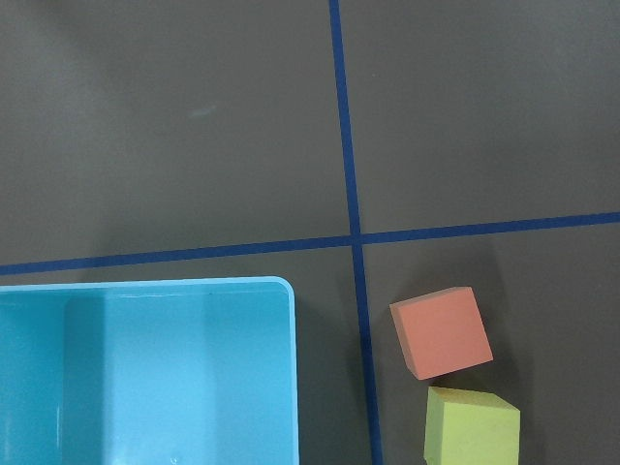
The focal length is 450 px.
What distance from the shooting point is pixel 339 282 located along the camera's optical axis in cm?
43.9

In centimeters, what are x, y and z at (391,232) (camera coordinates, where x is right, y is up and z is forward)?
(8.0, 0.2, 44.2)

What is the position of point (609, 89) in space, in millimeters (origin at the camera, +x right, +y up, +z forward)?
(300, 145, 447)

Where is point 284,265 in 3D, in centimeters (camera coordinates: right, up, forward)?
(-2.5, -3.1, 44.3)

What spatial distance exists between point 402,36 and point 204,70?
0.206 m

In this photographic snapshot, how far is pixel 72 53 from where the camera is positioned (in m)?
0.473

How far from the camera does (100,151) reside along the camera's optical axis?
0.462 metres

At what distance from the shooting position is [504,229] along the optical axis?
0.438m

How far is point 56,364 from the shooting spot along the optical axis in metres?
0.435

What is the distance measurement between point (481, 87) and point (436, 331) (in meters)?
0.251

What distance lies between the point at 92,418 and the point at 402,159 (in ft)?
1.294

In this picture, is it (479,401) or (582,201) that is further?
(582,201)

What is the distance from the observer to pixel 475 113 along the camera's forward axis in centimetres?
45.0

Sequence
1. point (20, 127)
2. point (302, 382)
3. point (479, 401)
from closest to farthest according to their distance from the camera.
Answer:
point (479, 401) → point (302, 382) → point (20, 127)

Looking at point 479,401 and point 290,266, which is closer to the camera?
point 479,401

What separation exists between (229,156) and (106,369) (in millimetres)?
242

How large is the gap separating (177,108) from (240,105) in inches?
2.57

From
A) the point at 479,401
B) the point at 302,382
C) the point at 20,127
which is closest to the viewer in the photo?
the point at 479,401

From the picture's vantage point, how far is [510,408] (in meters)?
0.370

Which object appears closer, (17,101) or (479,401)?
(479,401)

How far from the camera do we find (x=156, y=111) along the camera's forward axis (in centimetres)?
46.3

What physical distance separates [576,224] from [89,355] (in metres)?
0.492

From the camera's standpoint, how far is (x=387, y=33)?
1.514 ft
